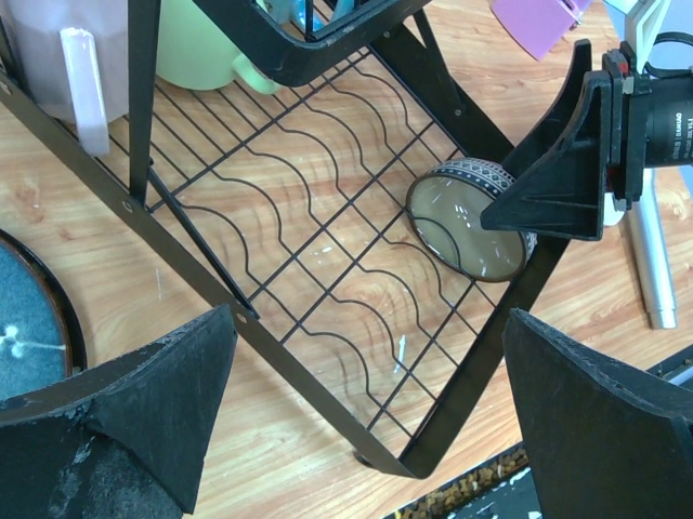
Which one is deeper in the image, the surface at <388, 267> or the surface at <23, 38>? The surface at <388, 267>.
Looking at this photo, what's the depth of the surface at <531, 247>? The depth is 38.4 cm.
The surface at <40, 495>: more than 3 cm from the lens or not? Reply YES or NO. YES
How far does the camera sit from the surface at <434, 110>? I'd estimate 45.2 cm.
Tell me how far into the scene the surface at <126, 303> sits, measured from the camera. I'd estimate 32.3 cm.
Would you say the surface at <403, 431> sits under 20 cm away from the camera? Reply YES or NO. NO
What is the distance between the surface at <531, 247> and the surface at <126, 303>, measured point to point? Just about 31.2 cm.
